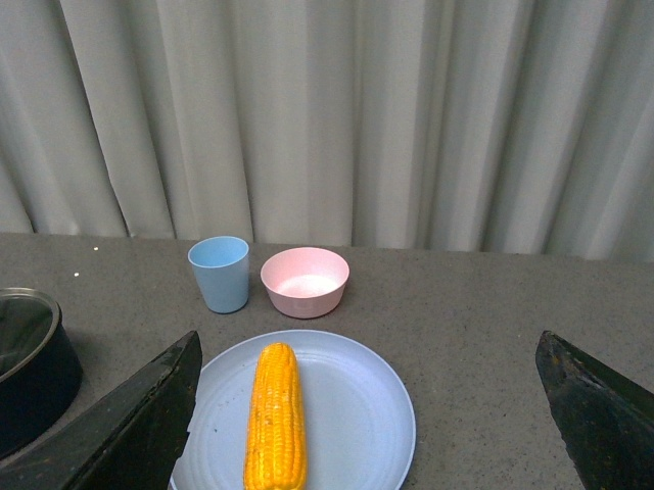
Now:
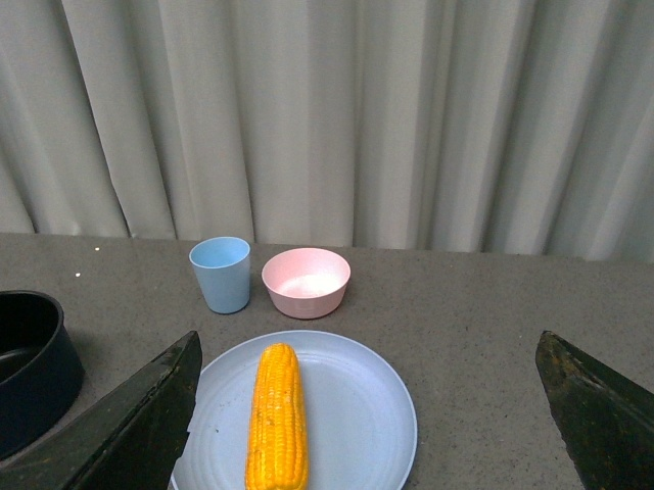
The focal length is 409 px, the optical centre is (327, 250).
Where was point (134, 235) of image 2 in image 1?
[133, 234]
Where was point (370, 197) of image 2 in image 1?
[369, 197]
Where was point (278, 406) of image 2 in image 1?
[276, 406]
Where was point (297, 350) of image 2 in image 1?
[296, 350]
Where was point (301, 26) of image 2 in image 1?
[300, 25]
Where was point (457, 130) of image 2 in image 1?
[455, 129]
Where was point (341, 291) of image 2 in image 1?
[340, 290]
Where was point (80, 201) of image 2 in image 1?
[78, 201]
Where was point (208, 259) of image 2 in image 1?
[207, 259]
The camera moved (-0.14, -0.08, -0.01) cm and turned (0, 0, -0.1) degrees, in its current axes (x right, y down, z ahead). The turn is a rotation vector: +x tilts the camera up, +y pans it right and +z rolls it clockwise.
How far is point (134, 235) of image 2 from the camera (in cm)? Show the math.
Same point in image 1: (133, 234)
Lens distortion: small
With the camera's turn undone = (133, 234) rotated by (0, 0, 0.1) degrees = (133, 234)
Parallax in x = 133 - 134 = -1 px, too small to triangulate
Depth ~ 72.4 cm
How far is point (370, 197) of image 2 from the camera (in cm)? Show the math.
Same point in image 1: (369, 197)
Lens distortion: small
With the camera's turn undone = (369, 197) rotated by (0, 0, 0.1) degrees = (369, 197)
Parallax in x = 369 - 370 = -1 px, too small to triangulate
Depth ~ 67.3 cm
